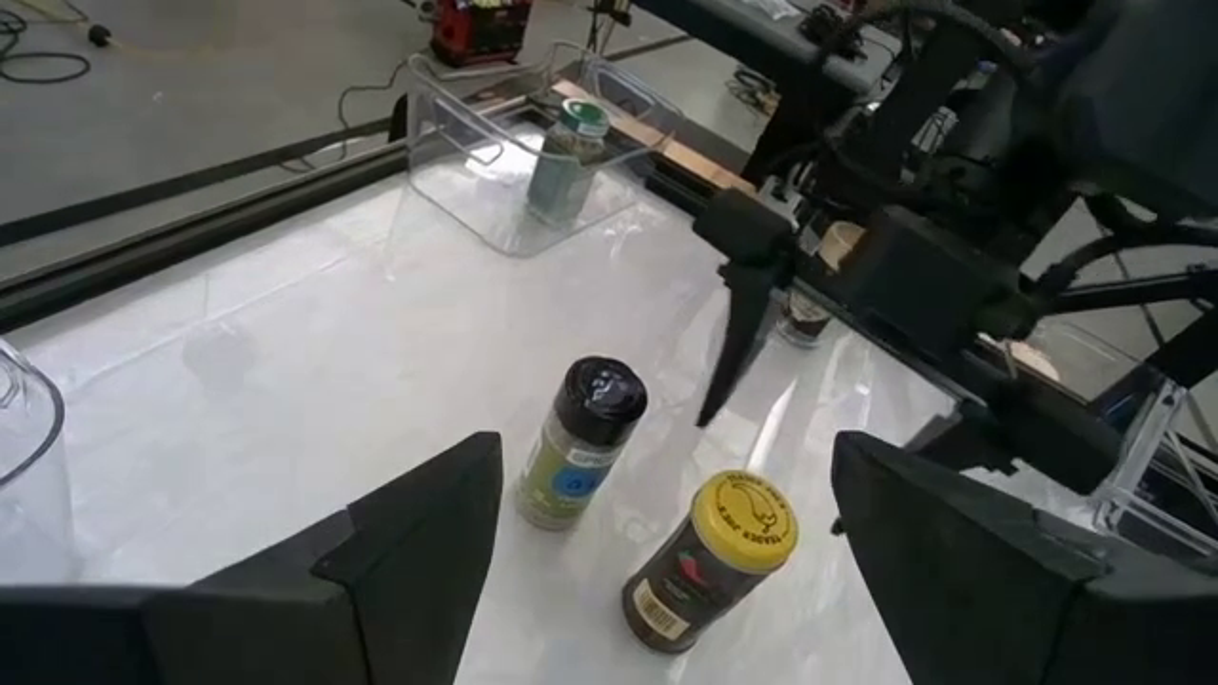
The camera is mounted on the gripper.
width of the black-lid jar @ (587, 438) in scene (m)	0.04
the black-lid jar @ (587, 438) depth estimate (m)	0.31
